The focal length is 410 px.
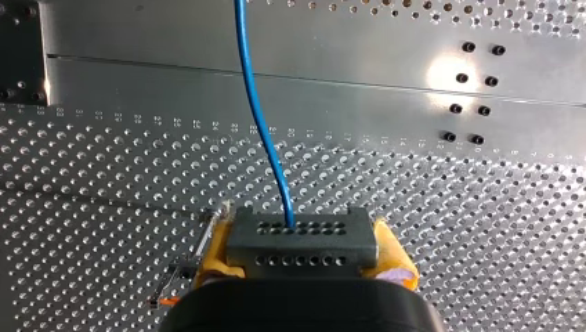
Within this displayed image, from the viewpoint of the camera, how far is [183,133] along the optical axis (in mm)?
438

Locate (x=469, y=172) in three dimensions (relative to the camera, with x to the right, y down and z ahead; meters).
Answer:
(0.190, -0.006, 0.454)

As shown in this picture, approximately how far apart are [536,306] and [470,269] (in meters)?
0.101

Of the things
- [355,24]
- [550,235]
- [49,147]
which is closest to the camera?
[355,24]

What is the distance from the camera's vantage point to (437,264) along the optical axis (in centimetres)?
48.9

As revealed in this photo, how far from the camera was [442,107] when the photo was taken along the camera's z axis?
0.432 m

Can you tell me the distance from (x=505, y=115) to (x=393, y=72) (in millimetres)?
127

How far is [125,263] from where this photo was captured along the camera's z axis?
0.486 m

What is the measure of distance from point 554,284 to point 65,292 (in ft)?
1.919

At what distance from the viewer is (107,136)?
439mm

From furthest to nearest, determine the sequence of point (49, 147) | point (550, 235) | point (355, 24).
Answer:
point (550, 235)
point (49, 147)
point (355, 24)

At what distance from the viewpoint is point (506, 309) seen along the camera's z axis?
509 mm

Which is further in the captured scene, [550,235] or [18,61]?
[550,235]

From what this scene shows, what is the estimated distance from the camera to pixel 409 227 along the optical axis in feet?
1.556

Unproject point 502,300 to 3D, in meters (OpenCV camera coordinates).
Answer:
(0.250, 0.149, 0.505)

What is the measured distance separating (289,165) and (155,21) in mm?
194

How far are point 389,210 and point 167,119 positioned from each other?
0.851 ft

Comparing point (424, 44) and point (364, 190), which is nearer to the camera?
point (424, 44)

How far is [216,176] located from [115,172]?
108 millimetres

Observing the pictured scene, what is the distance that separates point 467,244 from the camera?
18.95 inches

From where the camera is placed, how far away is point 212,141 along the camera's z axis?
17.37 inches

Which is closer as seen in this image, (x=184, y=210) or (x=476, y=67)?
(x=476, y=67)

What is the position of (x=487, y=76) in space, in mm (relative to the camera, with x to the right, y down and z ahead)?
(194, -102, 423)
